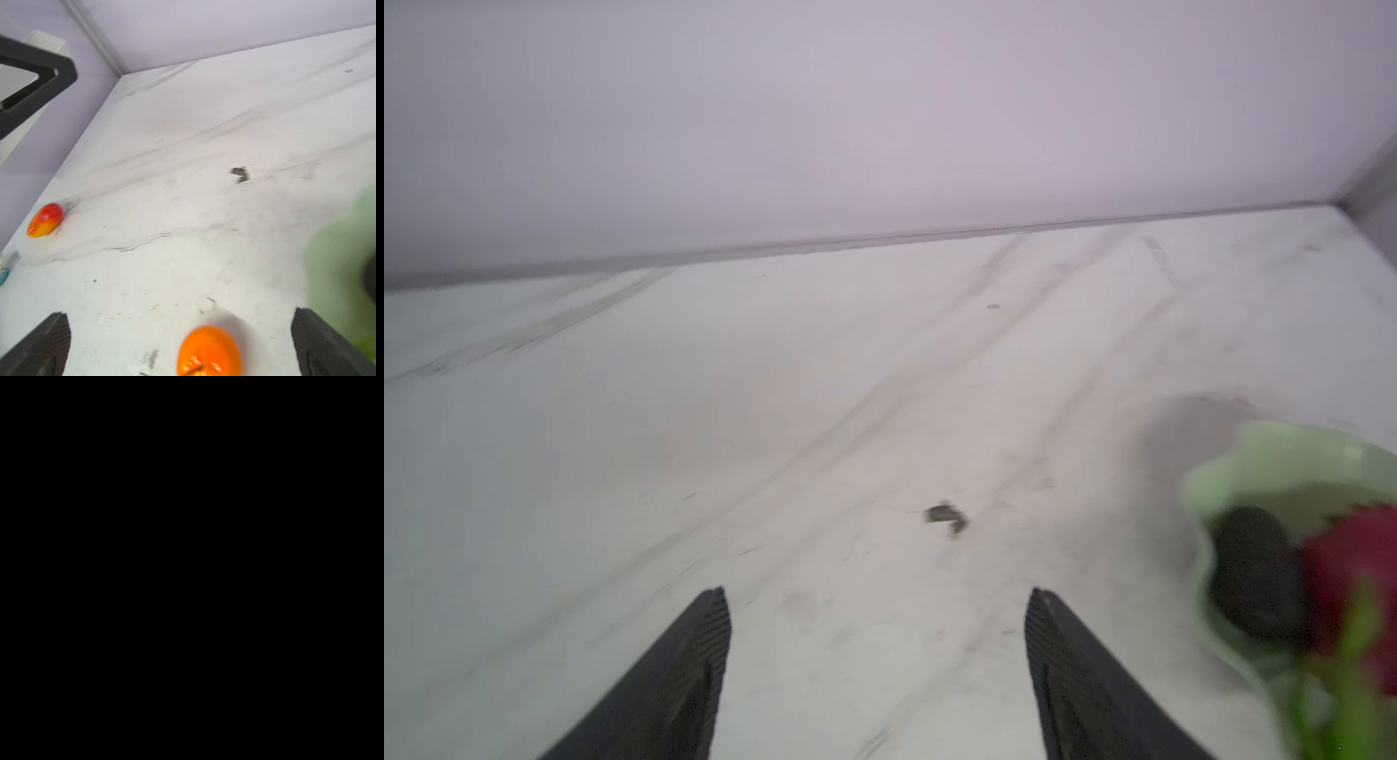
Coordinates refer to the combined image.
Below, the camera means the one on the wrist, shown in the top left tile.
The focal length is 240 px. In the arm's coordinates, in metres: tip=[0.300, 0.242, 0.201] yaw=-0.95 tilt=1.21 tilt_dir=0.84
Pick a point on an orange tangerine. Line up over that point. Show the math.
Orange tangerine: at (208, 365)
Where the gripper would land: (275, 361)
Offset right in the image ~ -0.050 m
Offset up in the image ~ -0.003 m
Image right, in the arm's axes = (cos(yaw), sin(yaw)) = (cos(-0.95), sin(-0.95)) = (0.582, -0.813)
Image up, in the arm's axes = (-sin(yaw), cos(yaw)) = (0.813, 0.582)
Move = offset right * image right + offset up * image up = -0.050 * (0.582, -0.813) + (-0.003) * (0.813, 0.582) = (-0.032, 0.039) m
Target = tip + move = (0.300, 0.242) + (-0.032, 0.039) = (0.268, 0.281) m
Length of the move = sqrt((-0.032)**2 + 0.039**2) = 0.050 m
Lined up already (within 0.02 m)? 0.050 >= 0.02, so no
